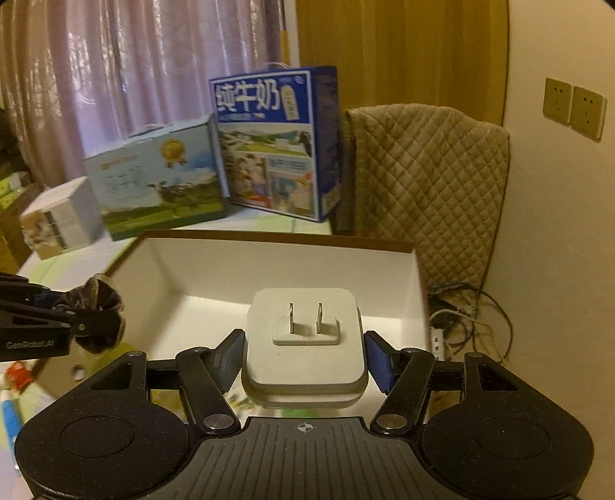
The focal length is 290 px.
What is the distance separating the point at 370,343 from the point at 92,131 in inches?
71.08

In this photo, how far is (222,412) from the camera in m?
0.06

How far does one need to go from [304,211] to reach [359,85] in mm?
296

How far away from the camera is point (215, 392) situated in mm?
67

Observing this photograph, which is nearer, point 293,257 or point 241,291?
point 293,257

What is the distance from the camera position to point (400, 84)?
544mm

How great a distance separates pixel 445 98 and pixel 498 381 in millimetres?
679

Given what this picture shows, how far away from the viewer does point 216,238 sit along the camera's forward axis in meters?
0.34

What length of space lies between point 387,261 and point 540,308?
525 mm

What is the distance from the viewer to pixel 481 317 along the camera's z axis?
74.6cm

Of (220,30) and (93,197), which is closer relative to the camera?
(93,197)

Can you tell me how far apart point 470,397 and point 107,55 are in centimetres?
172.4

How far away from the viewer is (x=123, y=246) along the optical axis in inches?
21.52

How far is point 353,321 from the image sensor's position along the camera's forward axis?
12.5 centimetres

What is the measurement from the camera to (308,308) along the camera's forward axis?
0.434ft

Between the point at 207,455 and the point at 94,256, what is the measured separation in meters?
0.65

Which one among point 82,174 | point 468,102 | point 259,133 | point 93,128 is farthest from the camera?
point 82,174

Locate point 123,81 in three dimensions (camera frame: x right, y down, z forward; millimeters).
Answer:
(-922, -870, 1098)

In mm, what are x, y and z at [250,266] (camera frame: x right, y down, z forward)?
(-69, 20, 351)

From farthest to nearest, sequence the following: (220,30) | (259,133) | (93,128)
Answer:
(93,128) > (220,30) > (259,133)

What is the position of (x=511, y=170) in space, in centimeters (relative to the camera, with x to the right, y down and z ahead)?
(51.7, -20.8, 59.9)

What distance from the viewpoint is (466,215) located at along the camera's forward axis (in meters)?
0.66
